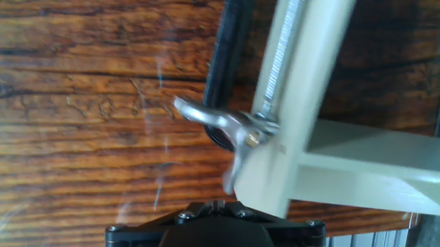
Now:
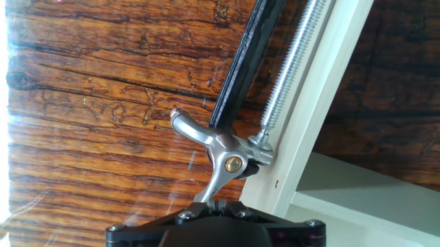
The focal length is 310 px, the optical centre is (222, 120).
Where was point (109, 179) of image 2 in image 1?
[107, 173]
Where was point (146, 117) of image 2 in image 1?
[135, 107]
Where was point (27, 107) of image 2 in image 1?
[7, 115]
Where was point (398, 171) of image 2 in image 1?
[377, 122]
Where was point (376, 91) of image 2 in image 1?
[351, 50]
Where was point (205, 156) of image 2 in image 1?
[202, 136]
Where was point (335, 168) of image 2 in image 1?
[324, 128]
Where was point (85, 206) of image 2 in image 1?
[87, 204]
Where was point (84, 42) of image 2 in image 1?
[58, 39]
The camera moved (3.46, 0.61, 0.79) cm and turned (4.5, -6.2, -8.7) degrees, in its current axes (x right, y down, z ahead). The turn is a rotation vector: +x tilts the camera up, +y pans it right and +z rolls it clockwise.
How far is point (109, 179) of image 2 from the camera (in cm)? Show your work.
Match in image 1: (107, 173)
Lens distortion: small
With the camera's turn undone = (107, 173) rotated by (-4.5, 6.2, 8.7) degrees = (134, 181)
Parallax in x = 134 - 109 = 25 px
Pixels from centre = 134 - 222 = -88 px
Depth = (focal length * move right - pixels from centre * move ahead) / parallax = (310 * 3.46 - (-88) * 0.79) / 25 = (1072.6 - (-69.52)) / 25 = 1142.12 / 25 = 45.7 cm
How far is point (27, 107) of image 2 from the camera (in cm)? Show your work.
Match in image 1: (7, 115)
Lens distortion: small
With the camera's turn undone = (7, 115) rotated by (-4.5, 6.2, 8.7) degrees = (55, 111)
Parallax in x = 55 - 27 = 28 px
Pixels from centre = 55 - 222 = -167 px
Depth = (focal length * move right - pixels from centre * move ahead) / parallax = (310 * 3.46 - (-167) * 0.79) / 28 = (1072.6 - (-131.93)) / 28 = 1204.53 / 28 = 43.0 cm
